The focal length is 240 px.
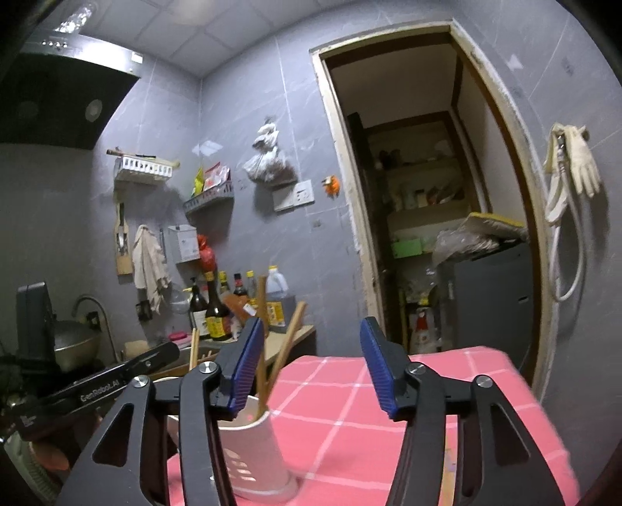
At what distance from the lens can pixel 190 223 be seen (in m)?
1.062

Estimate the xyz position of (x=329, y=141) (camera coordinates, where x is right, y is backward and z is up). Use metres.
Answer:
(0.078, -0.831, 0.449)

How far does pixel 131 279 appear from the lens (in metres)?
0.744

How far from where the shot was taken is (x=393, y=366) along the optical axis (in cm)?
8.1

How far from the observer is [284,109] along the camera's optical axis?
89.8cm

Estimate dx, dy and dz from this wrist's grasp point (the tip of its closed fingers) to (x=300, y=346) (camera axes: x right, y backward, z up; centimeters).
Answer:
(-3.5, -80.5, -31.6)

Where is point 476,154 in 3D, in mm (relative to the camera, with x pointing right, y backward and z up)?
(1304, -1382, 819)

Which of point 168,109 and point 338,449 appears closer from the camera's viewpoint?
point 338,449

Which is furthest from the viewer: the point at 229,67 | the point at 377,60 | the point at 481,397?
the point at 377,60

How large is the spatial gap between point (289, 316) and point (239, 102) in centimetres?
106.3

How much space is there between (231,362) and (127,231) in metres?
0.963

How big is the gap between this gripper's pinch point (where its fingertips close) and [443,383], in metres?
0.078

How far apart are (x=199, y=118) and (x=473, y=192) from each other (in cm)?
207.2

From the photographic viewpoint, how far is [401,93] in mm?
1573

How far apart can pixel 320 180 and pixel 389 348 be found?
2.723ft

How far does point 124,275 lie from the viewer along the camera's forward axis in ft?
2.349

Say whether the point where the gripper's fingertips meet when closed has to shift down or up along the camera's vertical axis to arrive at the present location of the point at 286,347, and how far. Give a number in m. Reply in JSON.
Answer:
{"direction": "down", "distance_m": 0.039}

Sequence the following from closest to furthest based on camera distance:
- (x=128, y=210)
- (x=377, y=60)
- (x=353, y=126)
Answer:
(x=128, y=210) → (x=377, y=60) → (x=353, y=126)

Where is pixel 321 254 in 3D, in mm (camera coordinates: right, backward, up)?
(48, -874, 20)

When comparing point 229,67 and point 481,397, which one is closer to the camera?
point 481,397

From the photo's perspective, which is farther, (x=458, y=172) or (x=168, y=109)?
(x=458, y=172)

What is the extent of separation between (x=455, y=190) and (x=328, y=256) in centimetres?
156.3

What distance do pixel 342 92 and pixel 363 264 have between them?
153.2 cm

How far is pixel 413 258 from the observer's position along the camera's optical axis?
6.139 ft

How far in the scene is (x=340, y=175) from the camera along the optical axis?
2.707ft

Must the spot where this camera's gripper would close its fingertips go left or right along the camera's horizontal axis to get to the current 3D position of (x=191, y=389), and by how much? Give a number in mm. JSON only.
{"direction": "left", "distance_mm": 41}

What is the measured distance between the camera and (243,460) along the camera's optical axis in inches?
6.32
